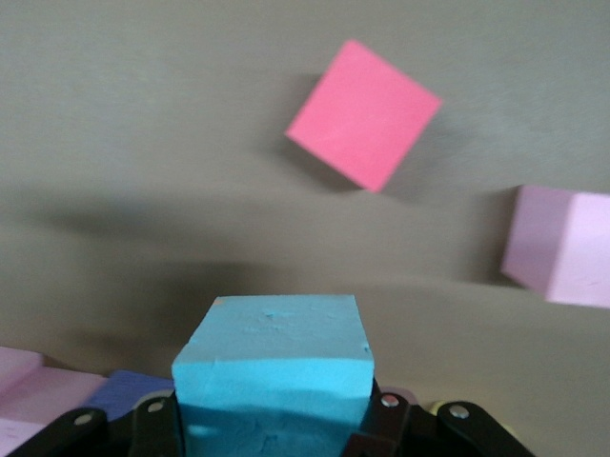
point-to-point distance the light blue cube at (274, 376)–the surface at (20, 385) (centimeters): 28.1
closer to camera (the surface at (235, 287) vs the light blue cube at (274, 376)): light blue cube at (274, 376)
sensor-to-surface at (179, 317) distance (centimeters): 28.8
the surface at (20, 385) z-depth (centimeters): 28.1
